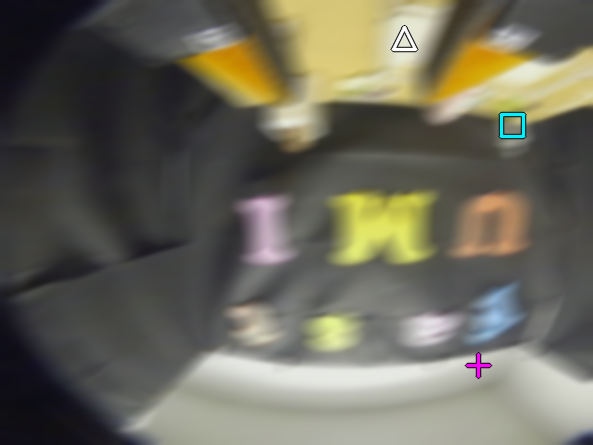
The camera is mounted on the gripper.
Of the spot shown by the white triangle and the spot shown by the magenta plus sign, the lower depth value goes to the spot shown by the white triangle.
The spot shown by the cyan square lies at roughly 481 mm from the camera.
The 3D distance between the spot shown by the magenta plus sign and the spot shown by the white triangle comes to 1825 mm.
